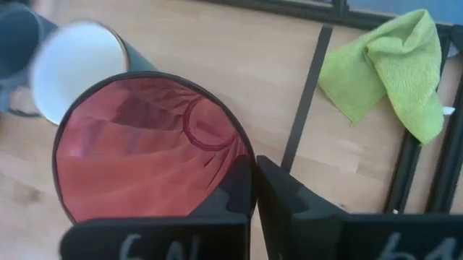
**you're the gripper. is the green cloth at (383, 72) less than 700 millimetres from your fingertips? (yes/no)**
Yes.

